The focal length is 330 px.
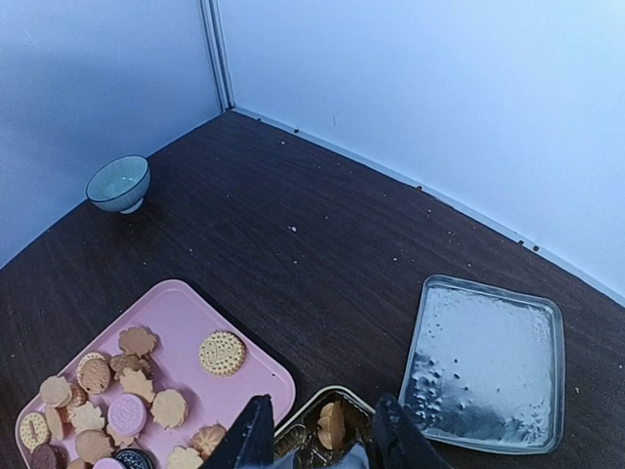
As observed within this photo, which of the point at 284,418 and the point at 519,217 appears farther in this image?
the point at 519,217

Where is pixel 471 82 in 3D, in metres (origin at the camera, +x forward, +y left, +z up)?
(0.360, -0.194, 0.189)

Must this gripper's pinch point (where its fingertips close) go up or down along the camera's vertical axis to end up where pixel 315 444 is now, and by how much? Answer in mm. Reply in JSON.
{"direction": "down", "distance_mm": 118}

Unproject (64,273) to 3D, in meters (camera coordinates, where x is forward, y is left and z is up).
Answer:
(0.397, 0.380, -0.062)

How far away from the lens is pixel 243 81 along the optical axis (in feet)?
2.15

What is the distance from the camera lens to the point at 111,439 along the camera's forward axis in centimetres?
23.8

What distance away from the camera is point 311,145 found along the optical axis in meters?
0.57

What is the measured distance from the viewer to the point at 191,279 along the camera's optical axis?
1.280 ft

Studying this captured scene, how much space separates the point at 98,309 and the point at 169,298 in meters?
0.11

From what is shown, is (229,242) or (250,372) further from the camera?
(229,242)

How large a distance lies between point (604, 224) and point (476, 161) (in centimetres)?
20.5

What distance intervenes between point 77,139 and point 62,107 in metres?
0.07

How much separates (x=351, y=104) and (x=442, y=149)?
0.551ft

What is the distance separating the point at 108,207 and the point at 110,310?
0.16m

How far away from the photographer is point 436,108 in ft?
1.37

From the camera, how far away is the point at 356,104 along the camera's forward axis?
0.51 meters

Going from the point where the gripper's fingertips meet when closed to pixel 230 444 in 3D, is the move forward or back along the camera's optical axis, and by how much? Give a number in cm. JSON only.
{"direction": "back", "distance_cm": 2.8}

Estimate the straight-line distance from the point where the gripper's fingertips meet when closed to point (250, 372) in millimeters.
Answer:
242

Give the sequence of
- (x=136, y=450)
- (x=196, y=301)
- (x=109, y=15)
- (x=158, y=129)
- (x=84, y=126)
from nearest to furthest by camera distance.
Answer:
(x=136, y=450) → (x=196, y=301) → (x=109, y=15) → (x=84, y=126) → (x=158, y=129)

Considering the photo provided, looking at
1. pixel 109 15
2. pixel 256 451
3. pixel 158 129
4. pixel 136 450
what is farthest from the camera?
pixel 158 129

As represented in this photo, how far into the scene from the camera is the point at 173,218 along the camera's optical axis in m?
0.46

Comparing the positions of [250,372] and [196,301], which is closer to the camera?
[250,372]

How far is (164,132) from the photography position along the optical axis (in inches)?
25.22

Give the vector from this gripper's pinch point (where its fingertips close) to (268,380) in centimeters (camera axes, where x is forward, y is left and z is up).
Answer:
(21.0, 5.0, -9.2)

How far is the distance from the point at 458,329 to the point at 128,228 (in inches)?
18.73

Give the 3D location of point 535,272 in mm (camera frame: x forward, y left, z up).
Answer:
(376, -292, -54)

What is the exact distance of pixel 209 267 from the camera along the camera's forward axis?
15.86 inches
